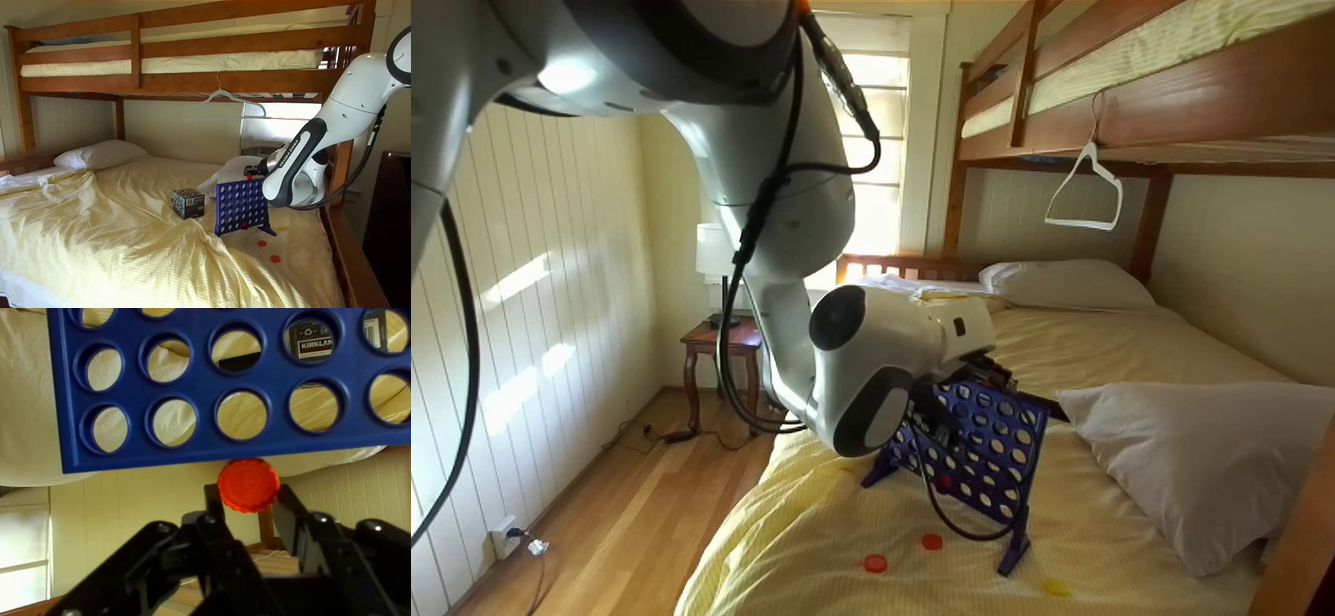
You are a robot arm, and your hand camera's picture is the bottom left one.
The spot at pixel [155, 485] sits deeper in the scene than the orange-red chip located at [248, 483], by 1.448 m.
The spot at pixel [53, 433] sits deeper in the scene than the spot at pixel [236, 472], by 0.291 m.
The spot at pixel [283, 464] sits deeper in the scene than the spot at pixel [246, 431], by 0.255 m.
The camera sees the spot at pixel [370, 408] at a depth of 0.146 m.
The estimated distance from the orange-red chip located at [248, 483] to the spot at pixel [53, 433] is 0.383 m.
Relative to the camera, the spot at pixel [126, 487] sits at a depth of 1.508 m.
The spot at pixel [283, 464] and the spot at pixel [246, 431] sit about 0.365 m from each other.
